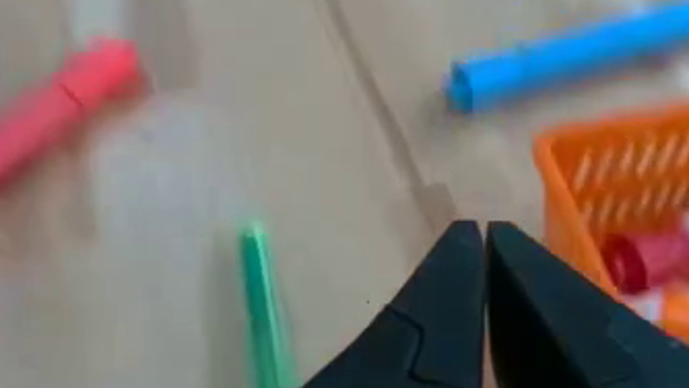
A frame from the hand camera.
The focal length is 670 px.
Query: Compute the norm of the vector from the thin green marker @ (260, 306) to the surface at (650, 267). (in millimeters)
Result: 113 millimeters
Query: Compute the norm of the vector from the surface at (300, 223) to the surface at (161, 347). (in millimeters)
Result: 55 millimeters
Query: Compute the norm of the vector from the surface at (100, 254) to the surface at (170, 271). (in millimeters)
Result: 23 millimeters
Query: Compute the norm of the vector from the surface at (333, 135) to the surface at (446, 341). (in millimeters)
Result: 178 millimeters
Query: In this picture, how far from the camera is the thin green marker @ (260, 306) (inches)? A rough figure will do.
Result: 8 inches
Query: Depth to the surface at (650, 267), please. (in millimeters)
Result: 181 millimeters
